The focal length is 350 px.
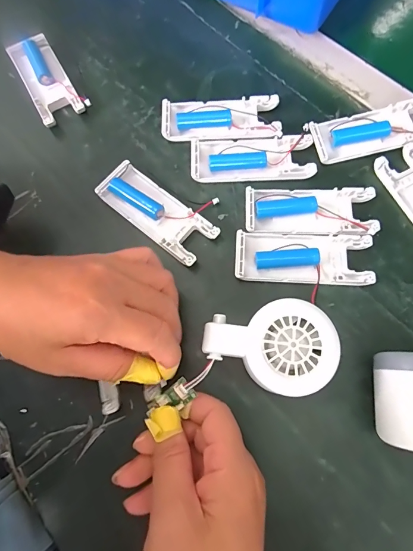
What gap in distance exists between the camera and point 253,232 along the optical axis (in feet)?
0.930

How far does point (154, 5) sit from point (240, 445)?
16.15 inches

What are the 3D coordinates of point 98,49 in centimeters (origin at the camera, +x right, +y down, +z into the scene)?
(-11.0, -23.1, 35.3)

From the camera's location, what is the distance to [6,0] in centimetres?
37.4

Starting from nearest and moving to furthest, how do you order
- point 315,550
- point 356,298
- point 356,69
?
point 315,550, point 356,298, point 356,69

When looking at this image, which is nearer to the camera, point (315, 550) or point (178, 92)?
point (315, 550)

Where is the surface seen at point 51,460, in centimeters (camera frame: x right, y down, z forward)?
(-10.5, 12.6, 25.7)

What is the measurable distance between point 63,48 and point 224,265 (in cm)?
28.0

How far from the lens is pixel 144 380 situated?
0.235m

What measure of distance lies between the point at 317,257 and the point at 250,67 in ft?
0.672

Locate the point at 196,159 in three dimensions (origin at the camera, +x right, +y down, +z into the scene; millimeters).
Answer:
(-8, -100, 299)

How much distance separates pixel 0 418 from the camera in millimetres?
263

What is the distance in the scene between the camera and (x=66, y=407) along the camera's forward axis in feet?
0.869

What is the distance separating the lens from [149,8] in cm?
35.2

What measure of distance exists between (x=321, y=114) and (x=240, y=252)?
0.518 ft

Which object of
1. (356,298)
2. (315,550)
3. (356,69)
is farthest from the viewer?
(356,69)

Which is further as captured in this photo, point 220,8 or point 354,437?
point 220,8

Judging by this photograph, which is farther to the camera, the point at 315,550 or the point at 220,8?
the point at 220,8

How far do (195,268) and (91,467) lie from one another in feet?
0.513

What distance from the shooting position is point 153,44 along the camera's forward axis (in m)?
0.342

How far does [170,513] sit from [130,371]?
7.9 centimetres

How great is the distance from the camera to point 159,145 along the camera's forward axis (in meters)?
0.317

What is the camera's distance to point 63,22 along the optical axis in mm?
364
